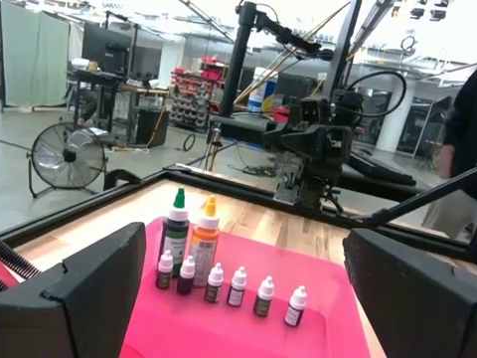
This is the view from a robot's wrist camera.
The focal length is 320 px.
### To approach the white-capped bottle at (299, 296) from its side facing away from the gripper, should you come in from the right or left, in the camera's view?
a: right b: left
a

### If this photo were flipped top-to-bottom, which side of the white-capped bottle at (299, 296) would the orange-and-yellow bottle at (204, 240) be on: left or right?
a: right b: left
b

